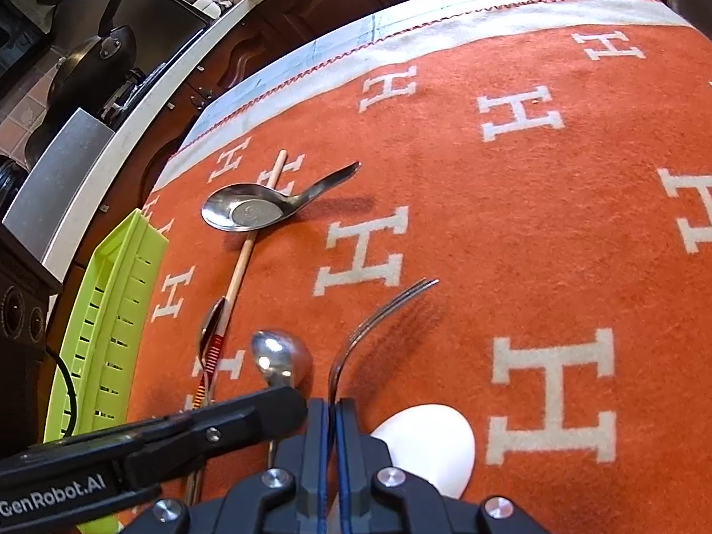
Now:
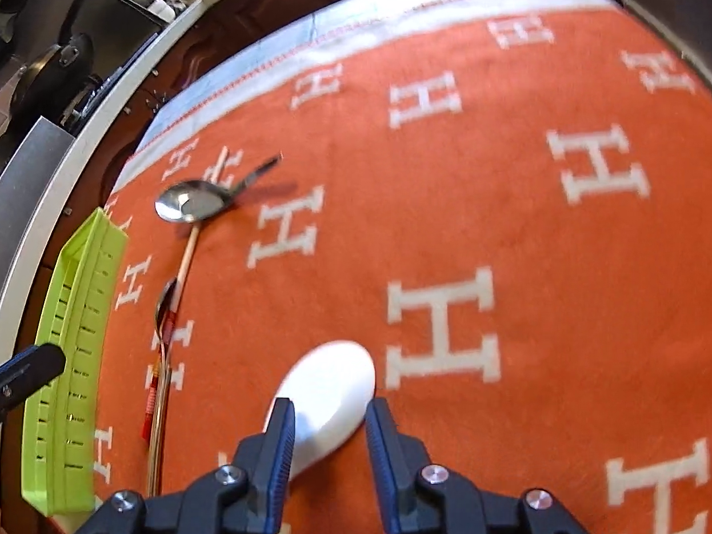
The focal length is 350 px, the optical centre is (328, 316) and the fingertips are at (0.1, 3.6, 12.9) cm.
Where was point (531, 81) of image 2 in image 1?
[631, 103]
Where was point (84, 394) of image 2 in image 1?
[112, 414]
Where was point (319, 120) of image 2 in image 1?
[395, 125]
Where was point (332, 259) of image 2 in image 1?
[422, 297]
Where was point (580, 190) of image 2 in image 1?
[696, 238]
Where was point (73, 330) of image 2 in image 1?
[103, 340]
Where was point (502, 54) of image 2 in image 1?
[596, 68]
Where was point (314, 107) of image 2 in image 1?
[387, 110]
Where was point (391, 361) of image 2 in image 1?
[494, 432]
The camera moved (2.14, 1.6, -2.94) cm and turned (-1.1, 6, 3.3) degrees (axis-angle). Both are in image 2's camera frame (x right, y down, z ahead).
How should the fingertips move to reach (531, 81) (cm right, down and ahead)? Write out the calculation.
Match in image 1: (631, 103)
Lens distortion: too large to triangulate
Depth ≈ 14.7 cm
Right of the camera ≈ 12.1 cm
Down from the camera ≈ -14.0 cm
Offset = (right, down, depth) − fingertips = (12.1, -14.0, 14.7) − (0.1, 3.6, 12.9) = (12.0, -17.6, 1.8) cm
Between the fingers? no
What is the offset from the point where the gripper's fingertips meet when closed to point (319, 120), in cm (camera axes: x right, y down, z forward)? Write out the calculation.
Match in image 1: (395, 125)
Lens distortion: too large to triangulate
Depth ≈ 22.3 cm
Right of the camera ≈ -0.7 cm
Down from the camera ≈ -14.1 cm
Offset = (right, down, depth) − fingertips = (-0.7, -14.1, 22.3) − (0.1, 3.6, 12.9) = (-0.8, -17.7, 9.4) cm
Between the fingers? no
